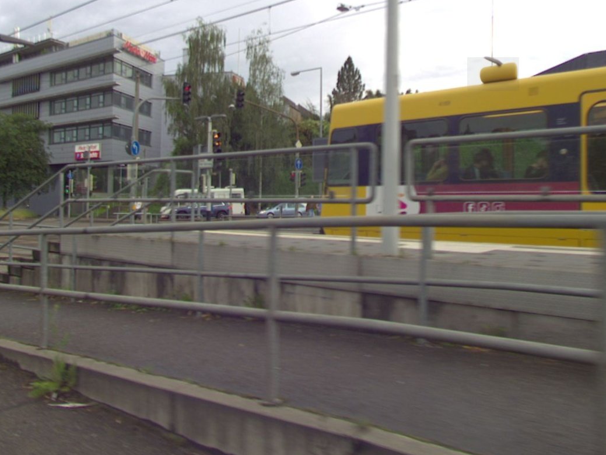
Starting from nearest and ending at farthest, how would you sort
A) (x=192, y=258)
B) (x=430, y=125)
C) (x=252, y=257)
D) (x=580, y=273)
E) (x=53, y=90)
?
1. (x=580, y=273)
2. (x=252, y=257)
3. (x=192, y=258)
4. (x=430, y=125)
5. (x=53, y=90)

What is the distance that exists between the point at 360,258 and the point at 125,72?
6630cm

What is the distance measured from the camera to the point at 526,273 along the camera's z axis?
3.86 m

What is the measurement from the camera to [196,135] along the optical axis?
5496 cm

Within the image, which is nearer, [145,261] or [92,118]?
[145,261]

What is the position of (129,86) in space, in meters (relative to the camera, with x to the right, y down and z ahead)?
(-20.08, -15.77, 65.51)

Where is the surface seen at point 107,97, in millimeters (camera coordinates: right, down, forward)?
(-21837, -14082, 63100)

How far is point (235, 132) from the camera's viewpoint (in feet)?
190

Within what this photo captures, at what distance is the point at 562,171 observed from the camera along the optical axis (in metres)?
9.18

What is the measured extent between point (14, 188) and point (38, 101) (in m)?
19.0

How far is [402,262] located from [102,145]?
6404cm

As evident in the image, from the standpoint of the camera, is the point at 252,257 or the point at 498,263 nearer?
the point at 498,263

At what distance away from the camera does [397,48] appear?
4538mm

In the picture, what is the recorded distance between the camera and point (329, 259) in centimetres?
486

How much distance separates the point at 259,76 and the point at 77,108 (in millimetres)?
25620

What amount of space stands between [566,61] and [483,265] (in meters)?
6.81

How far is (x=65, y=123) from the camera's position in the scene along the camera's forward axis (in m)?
67.9

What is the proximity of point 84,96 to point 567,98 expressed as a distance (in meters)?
64.9

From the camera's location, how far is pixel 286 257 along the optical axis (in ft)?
16.9

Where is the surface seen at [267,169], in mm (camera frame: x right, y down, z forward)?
(-3548, -5512, 56866)

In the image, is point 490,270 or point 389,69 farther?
point 389,69

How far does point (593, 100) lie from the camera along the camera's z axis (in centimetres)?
889

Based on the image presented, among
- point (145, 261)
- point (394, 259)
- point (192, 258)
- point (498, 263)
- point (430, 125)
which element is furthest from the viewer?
point (430, 125)
